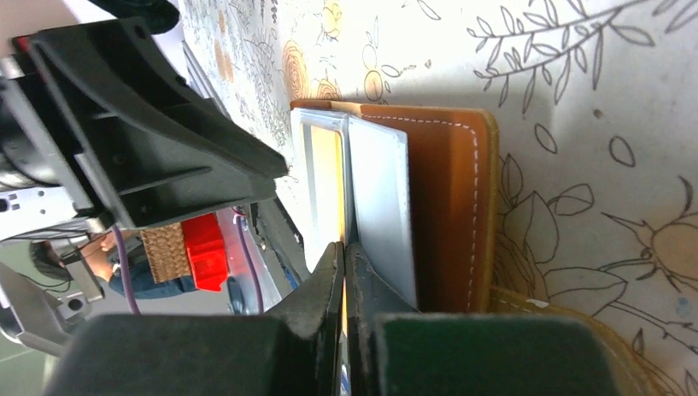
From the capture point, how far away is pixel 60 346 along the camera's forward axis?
673 millimetres

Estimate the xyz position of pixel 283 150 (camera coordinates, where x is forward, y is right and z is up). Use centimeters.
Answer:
(25.7, -4.6, 3.3)

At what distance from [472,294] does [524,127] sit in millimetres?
44

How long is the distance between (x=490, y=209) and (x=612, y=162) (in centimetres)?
2.6

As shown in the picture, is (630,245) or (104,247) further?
(104,247)

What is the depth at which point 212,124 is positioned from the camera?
8.43 inches

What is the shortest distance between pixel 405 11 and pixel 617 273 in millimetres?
89

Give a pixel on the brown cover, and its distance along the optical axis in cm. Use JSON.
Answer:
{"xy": [448, 207], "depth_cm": 9.7}

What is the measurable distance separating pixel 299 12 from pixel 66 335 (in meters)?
0.853

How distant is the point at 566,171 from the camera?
7.9 centimetres

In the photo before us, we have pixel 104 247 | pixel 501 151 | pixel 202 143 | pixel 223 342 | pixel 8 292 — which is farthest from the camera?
pixel 104 247

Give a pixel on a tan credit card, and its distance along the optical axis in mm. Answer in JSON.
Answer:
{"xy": [325, 182], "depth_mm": 149}

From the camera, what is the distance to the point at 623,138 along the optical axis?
0.067 m

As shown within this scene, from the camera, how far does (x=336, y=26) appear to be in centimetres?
14.9

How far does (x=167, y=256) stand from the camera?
81.5 centimetres

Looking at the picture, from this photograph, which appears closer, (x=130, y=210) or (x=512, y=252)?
(x=512, y=252)

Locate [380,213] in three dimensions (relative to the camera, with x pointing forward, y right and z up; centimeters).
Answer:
(11.6, 1.0, -0.5)

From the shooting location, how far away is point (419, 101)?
11.5cm

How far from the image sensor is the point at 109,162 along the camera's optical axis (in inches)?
7.16
